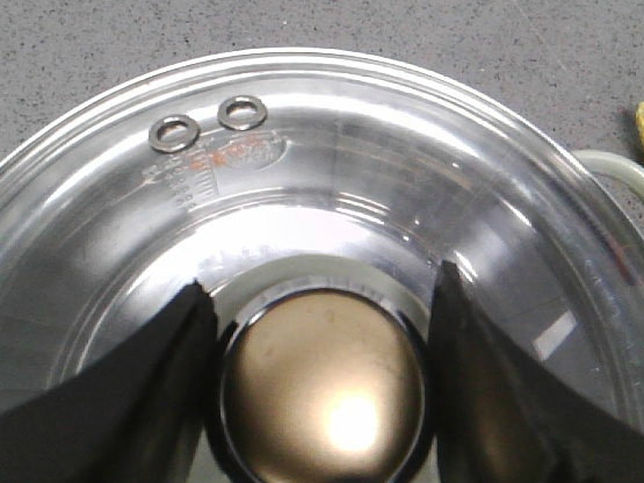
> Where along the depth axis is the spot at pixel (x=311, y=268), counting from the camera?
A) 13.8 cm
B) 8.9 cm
A)
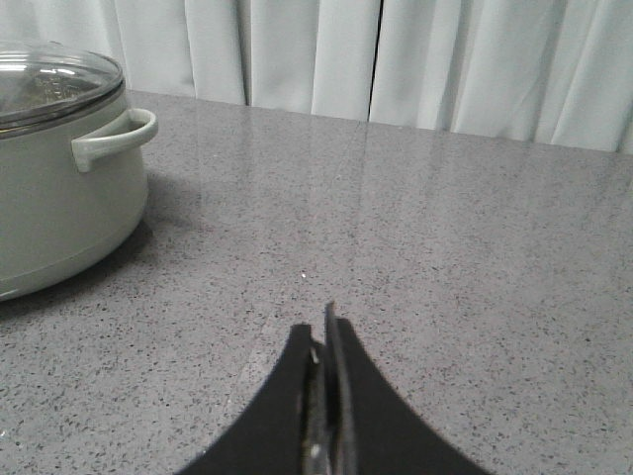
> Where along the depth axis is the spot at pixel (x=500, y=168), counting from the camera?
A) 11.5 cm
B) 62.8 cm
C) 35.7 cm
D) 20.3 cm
B)
